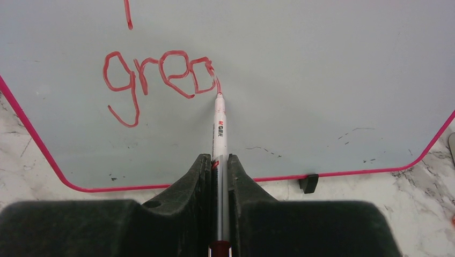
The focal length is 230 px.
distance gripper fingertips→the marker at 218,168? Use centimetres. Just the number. 3.2
